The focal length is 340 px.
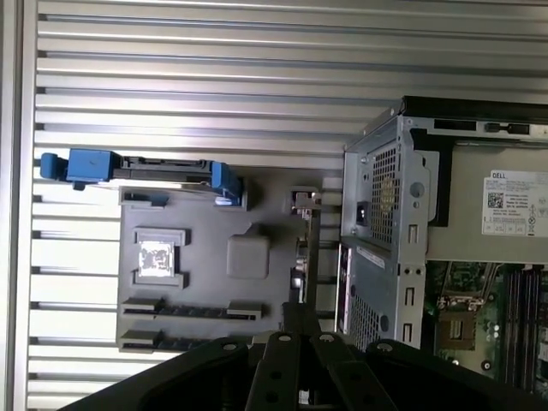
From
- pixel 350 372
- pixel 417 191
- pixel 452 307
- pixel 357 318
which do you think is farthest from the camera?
pixel 452 307

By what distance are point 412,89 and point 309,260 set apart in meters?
0.229

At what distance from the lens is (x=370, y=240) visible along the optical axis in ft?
1.030

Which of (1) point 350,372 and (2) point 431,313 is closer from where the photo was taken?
(1) point 350,372

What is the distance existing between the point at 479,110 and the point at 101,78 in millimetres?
369

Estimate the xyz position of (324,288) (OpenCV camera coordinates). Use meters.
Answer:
(0.055, 0.088, 0.376)

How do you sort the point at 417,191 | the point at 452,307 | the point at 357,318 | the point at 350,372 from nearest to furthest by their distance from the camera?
the point at 350,372 → the point at 417,191 → the point at 357,318 → the point at 452,307

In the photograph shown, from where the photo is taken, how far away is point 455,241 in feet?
0.716

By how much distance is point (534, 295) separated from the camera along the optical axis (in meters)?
0.359

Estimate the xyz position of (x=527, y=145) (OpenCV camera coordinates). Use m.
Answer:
(0.163, -0.041, 0.217)

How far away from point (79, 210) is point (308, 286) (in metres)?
0.265

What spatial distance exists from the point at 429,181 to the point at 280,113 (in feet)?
0.690

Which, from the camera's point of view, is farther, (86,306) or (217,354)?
(86,306)

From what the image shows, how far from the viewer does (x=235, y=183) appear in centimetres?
28.4

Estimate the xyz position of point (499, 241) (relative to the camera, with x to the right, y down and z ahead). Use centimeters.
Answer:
(14.7, 2.1, 21.9)

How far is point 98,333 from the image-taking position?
374 millimetres

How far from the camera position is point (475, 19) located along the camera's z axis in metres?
0.373

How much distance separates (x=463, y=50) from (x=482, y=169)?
22.8 centimetres

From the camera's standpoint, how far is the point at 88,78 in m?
0.372

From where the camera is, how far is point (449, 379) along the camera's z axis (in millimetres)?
87

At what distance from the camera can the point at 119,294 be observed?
1.207 feet

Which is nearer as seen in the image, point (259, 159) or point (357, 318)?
point (357, 318)

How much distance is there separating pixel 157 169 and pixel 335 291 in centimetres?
24.3
